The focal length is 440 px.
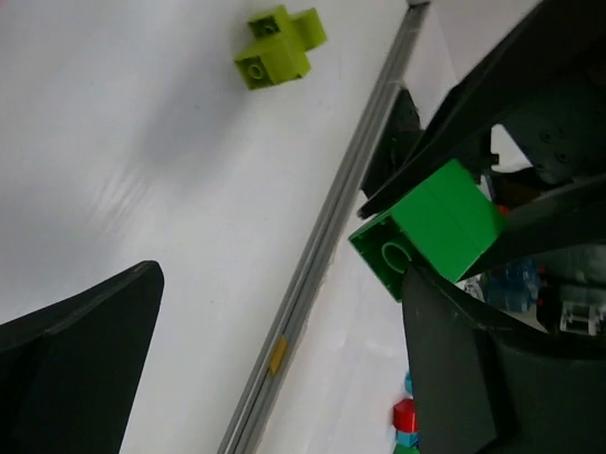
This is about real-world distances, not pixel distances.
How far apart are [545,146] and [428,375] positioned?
0.384 ft

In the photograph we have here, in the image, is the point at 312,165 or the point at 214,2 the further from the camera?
the point at 312,165

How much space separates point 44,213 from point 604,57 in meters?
0.280

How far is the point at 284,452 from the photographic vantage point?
0.454 m

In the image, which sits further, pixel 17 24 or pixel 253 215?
pixel 253 215

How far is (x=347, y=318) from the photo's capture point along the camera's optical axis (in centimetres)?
54.8

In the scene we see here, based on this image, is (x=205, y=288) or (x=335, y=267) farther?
(x=335, y=267)

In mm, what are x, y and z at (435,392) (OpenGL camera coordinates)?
(32, -40, -105)

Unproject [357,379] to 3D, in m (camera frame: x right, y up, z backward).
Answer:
(0.072, -0.203, -0.582)

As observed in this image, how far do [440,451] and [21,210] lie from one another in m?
0.251

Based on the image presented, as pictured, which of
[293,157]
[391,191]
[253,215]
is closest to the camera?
[391,191]

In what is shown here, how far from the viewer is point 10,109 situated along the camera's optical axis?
9.36 inches

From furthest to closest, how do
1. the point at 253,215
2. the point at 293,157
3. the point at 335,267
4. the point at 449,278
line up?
the point at 335,267 → the point at 293,157 → the point at 253,215 → the point at 449,278

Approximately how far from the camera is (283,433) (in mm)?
450

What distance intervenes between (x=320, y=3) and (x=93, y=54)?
287mm

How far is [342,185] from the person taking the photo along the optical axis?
53.2 cm

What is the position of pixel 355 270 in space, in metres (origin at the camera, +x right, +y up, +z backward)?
(0.066, -0.056, -0.556)

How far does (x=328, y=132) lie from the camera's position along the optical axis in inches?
19.72

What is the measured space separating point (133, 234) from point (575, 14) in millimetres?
276

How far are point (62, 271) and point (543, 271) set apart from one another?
4.961 m

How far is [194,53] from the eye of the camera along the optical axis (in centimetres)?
34.1

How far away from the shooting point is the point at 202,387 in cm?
36.4

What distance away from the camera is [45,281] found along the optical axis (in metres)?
0.258
